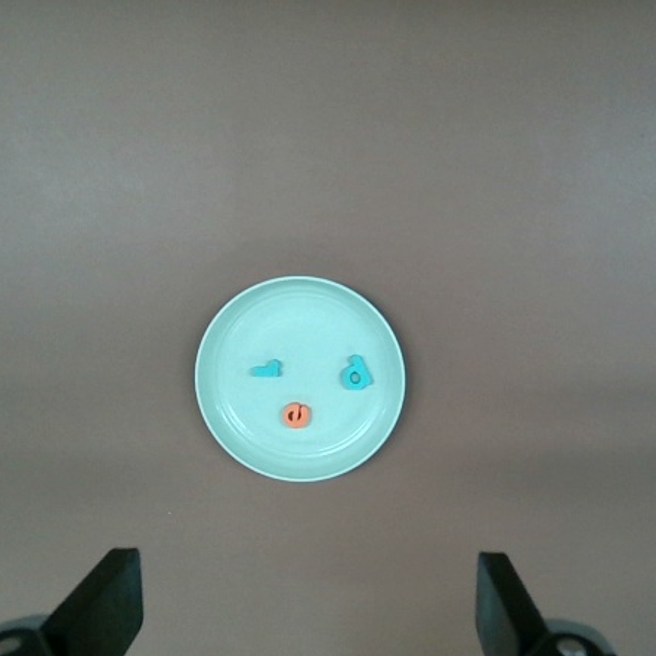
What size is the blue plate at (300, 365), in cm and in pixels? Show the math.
Actual span ≈ 19.8 cm
Opposite edges: (195, 378), (404, 378)
Span in the image = 404 - 195 = 209 px
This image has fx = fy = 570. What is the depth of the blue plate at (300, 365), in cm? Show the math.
Distance = focal length · actual span / span in the image = 570 · 19.8 / 209 = 54.0 cm
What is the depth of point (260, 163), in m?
0.531
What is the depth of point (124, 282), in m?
0.553
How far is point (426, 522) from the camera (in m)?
0.587
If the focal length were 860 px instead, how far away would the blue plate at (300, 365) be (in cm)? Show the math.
Distance = focal length · actual span / span in the image = 860 · 19.8 / 209 = 81.5 cm
